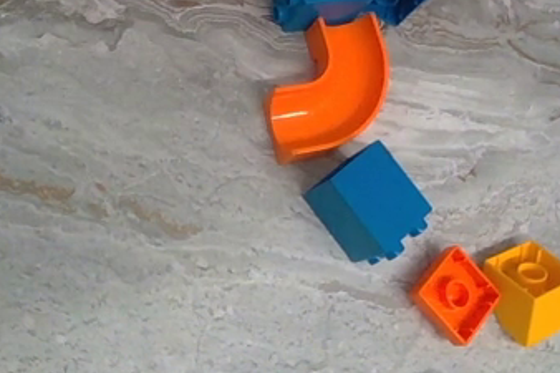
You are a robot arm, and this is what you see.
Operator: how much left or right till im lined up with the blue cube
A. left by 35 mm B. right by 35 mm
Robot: B
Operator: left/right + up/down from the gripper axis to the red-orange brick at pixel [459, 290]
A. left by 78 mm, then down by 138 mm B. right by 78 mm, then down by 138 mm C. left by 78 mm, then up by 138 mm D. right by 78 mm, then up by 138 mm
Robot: B
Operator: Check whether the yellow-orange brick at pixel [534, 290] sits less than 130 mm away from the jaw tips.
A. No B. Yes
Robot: A
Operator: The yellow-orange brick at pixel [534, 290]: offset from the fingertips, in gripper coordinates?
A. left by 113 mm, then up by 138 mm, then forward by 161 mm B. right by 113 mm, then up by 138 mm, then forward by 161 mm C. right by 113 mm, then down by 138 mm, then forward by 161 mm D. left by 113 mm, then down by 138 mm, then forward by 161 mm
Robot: C
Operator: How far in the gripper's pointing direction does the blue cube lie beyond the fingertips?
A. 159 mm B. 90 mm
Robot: A
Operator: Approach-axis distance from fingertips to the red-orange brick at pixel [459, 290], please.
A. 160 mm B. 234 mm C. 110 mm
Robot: A
